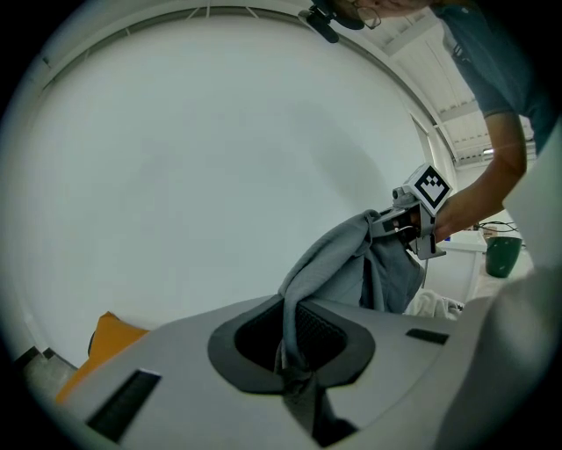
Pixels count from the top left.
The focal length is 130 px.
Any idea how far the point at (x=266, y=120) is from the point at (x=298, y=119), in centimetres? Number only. 13.1
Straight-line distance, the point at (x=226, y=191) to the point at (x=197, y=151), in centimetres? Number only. 17.2
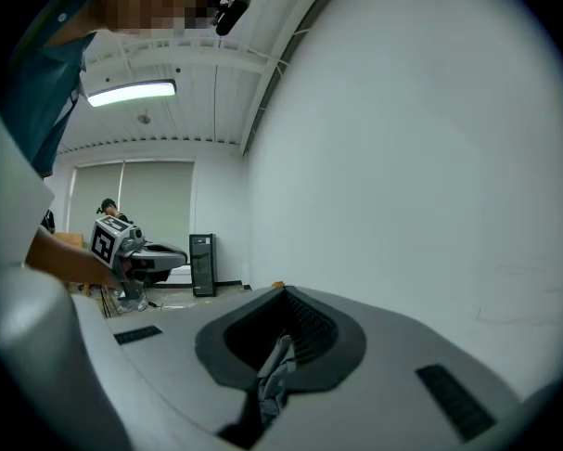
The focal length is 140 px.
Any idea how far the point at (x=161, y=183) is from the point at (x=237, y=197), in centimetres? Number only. 153.5
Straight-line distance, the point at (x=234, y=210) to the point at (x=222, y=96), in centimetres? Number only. 181.1
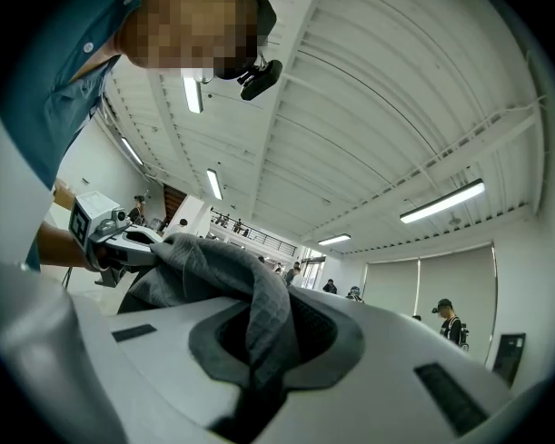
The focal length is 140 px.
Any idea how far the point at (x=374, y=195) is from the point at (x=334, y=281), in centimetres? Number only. 390.8
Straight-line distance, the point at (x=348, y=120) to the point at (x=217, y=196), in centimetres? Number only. 291.7
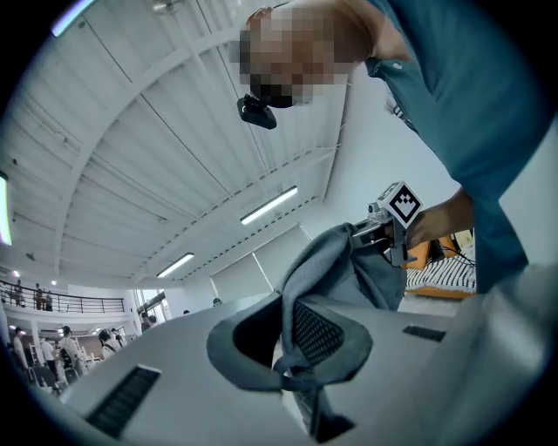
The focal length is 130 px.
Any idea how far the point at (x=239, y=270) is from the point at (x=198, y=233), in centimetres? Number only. 206.9
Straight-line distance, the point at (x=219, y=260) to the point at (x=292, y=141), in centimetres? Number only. 362.5
